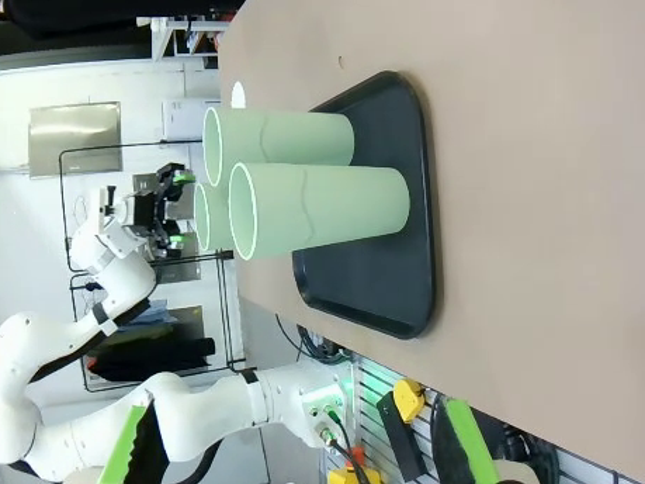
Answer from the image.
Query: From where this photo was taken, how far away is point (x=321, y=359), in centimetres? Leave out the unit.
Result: 100.0
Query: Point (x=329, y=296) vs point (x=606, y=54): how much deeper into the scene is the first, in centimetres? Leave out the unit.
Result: 40.6
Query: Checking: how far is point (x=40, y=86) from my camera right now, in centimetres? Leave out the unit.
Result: 363.9
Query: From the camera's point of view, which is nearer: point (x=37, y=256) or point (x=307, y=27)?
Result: point (x=307, y=27)
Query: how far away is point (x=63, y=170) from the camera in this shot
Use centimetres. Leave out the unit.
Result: 374.0
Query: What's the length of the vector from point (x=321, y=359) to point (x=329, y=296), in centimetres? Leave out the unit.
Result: 36.4
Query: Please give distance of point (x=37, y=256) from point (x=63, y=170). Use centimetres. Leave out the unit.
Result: 72.5
